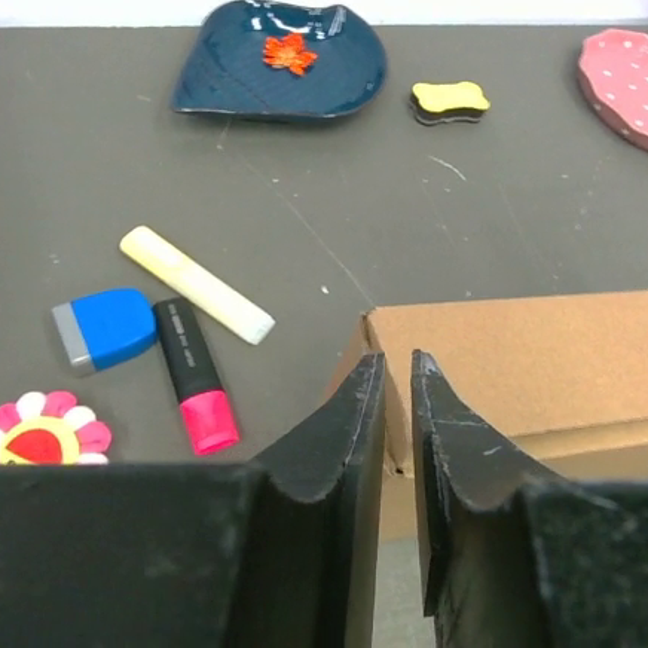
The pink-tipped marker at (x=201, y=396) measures 0.026m across.
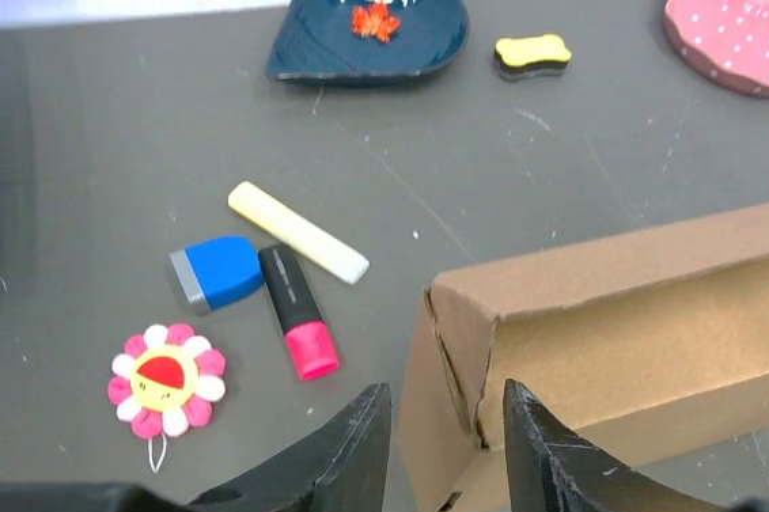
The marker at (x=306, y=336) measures 0.027m across.
